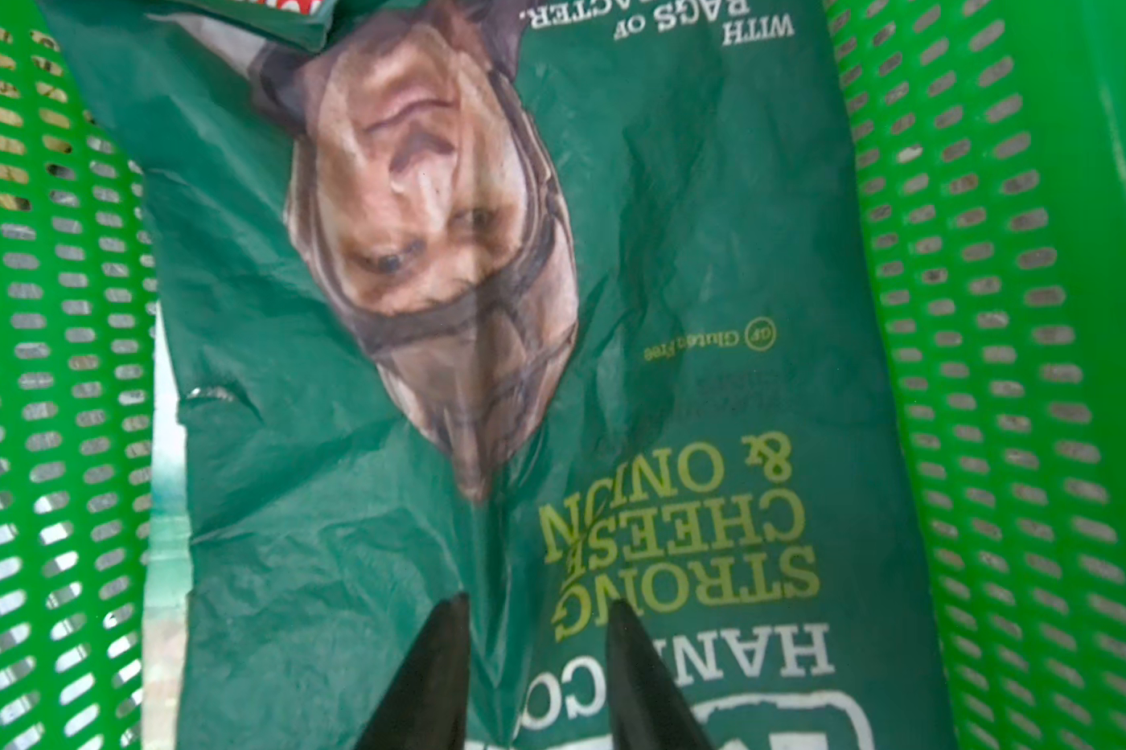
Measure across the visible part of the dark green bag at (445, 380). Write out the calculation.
Actual size ≈ 17.7 cm
Edges: (181, 414), (875, 325)
Size in the image = √((875 - 181)² + (414 - 325)²) = 700 px
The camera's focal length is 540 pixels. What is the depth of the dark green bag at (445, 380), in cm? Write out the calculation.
Depth = focal length · actual size / size in the image = 540 · 17.7 / 700 = 13.7 cm
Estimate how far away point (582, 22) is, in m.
0.129
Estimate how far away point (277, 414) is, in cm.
13.4
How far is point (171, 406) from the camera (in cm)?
15.1
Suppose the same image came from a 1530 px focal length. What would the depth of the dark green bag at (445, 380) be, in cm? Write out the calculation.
Depth = focal length · actual size / size in the image = 1530 · 17.7 / 700 = 38.7 cm
